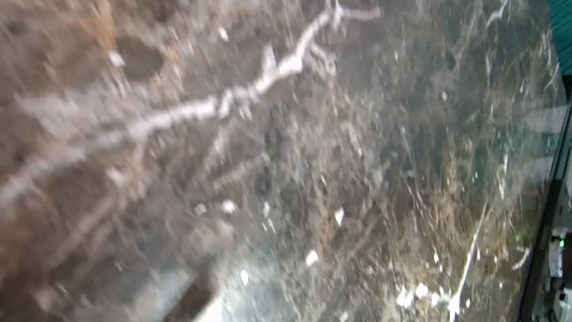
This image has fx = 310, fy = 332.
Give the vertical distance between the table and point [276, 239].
about 0.0cm
